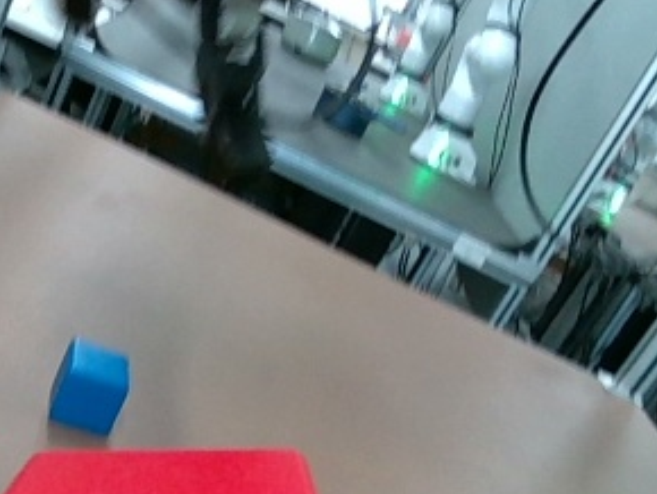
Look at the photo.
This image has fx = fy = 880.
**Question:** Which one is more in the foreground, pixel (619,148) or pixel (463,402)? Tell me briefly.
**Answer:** It's pixel (463,402).

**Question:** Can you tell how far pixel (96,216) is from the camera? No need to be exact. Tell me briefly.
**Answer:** I'd say 1085 mm.

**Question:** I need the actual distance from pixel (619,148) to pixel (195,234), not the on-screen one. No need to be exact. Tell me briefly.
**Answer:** I get 1376 mm.

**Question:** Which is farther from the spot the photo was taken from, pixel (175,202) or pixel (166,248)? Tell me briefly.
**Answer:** pixel (175,202)

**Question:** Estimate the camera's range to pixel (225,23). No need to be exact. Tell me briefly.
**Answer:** That's 514 mm.

